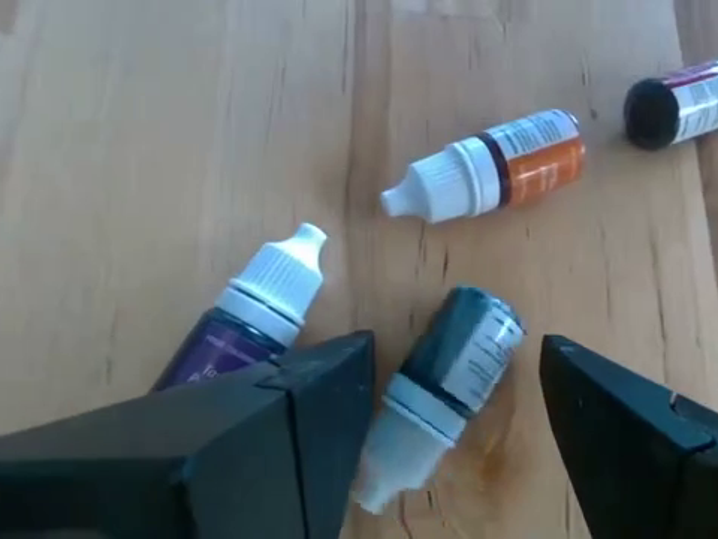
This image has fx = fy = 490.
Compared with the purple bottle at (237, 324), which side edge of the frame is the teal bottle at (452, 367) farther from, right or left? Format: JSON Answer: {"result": "left"}
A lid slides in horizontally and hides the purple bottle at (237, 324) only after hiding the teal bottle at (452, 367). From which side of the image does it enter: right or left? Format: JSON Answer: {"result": "right"}
